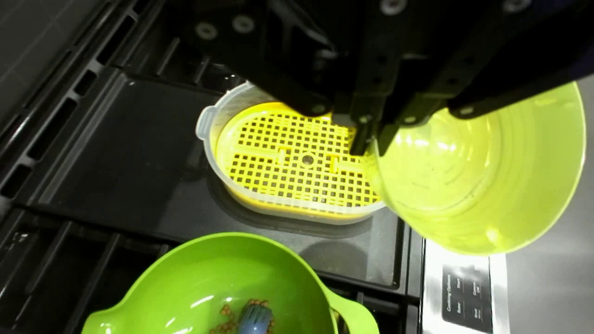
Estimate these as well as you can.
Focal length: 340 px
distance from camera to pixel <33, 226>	33 centimeters
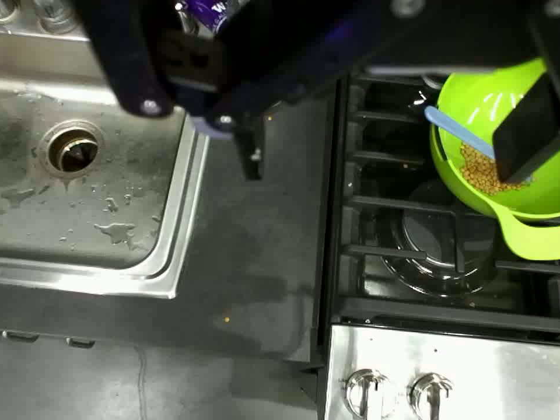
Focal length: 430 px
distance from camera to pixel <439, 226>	32 centimeters
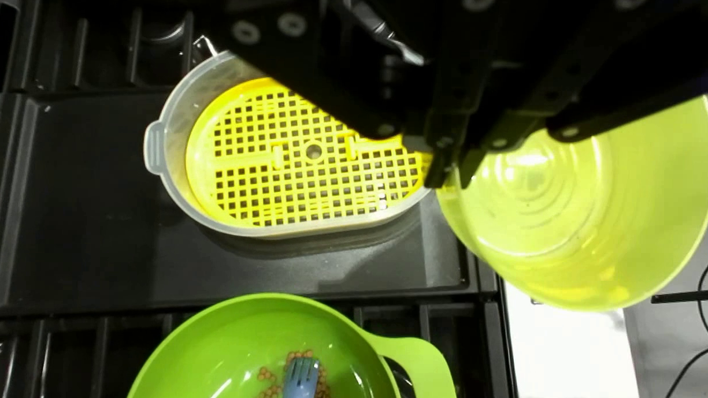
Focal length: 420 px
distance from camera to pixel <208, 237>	34 centimeters
